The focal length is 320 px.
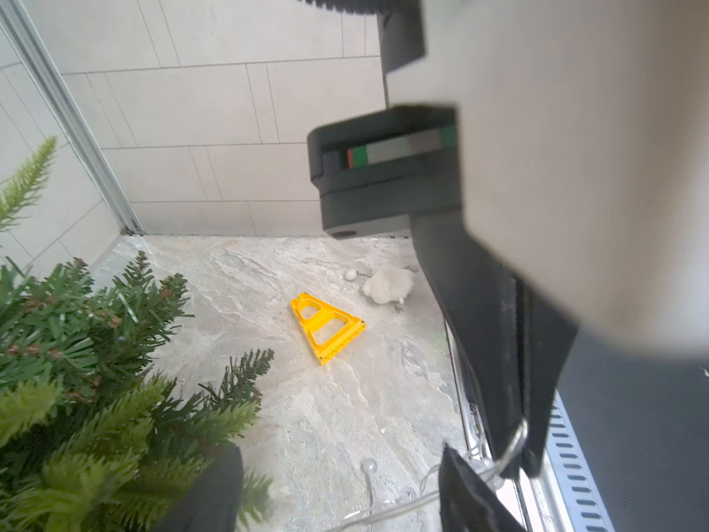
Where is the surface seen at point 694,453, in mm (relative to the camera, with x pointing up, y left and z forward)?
(-199, -386, 370)

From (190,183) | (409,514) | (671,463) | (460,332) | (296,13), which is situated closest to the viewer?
(460,332)

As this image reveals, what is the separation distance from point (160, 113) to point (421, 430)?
69.5 centimetres

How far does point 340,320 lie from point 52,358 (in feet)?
1.29

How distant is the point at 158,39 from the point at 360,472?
0.70 metres

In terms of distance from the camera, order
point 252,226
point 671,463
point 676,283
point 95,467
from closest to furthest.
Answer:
1. point 676,283
2. point 95,467
3. point 671,463
4. point 252,226

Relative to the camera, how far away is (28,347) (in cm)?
13.9

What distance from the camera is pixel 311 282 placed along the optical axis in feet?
1.90

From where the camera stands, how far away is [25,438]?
0.13m

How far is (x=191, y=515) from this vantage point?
0.06m

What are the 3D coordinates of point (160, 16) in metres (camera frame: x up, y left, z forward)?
(0.380, 0.317, 0.511)

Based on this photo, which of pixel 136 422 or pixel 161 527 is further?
pixel 136 422

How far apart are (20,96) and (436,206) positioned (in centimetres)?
79.0

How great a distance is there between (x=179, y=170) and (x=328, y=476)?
2.103 feet

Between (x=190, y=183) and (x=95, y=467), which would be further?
(x=190, y=183)

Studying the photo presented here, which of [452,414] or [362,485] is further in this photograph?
[452,414]

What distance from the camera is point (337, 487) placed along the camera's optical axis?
1.158 ft

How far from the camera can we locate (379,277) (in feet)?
1.80

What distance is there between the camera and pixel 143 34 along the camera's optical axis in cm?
52.8

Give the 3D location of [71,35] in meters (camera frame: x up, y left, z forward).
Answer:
(0.372, 0.488, 0.533)

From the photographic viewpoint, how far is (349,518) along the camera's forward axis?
0.33 meters

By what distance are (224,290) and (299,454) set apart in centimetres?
30.9

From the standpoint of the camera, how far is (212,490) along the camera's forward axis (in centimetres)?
7.1
